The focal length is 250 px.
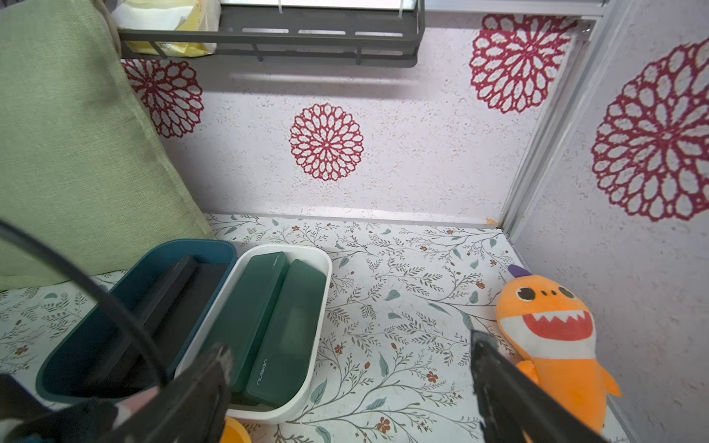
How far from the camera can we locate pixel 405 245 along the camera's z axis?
1.834 ft

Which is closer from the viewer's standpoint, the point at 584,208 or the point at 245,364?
the point at 245,364

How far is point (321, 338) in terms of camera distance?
0.39m

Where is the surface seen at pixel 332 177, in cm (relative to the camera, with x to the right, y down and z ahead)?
(-4.8, -9.2, 61.9)

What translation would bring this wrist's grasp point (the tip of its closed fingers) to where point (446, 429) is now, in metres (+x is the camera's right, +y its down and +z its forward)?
(0.118, 0.197, 0.215)

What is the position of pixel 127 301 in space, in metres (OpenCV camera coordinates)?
(-0.359, 0.127, 0.396)

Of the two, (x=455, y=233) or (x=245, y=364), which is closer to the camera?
(x=245, y=364)

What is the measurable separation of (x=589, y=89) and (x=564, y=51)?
80mm

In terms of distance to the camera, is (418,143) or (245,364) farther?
(418,143)

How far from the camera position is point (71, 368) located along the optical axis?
1.033 ft

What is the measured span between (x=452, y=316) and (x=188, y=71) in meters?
0.67

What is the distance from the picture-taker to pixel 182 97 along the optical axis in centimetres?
52.2

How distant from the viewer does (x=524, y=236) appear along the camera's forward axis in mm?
595

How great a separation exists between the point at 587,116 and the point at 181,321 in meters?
0.76

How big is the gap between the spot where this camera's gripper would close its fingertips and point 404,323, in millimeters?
352

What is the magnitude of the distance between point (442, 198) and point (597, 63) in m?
0.34

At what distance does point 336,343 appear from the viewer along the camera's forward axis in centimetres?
38.8

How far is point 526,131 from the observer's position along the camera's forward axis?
1.751ft

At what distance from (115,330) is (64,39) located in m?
0.37

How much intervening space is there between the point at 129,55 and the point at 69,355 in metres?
0.41

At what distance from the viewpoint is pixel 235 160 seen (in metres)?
0.60

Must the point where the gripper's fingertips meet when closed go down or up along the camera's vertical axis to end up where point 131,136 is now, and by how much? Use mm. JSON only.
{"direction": "up", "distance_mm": 165}

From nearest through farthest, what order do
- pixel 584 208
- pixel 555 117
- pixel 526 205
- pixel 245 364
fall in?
pixel 245 364, pixel 584 208, pixel 555 117, pixel 526 205

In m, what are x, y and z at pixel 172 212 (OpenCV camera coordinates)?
(-0.323, -0.008, 0.446)

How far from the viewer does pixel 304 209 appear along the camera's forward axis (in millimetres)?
667

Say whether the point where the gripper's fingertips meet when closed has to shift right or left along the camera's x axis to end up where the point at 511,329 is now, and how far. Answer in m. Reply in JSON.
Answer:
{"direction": "right", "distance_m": 0.229}

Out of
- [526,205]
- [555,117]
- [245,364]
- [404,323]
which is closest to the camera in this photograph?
[245,364]
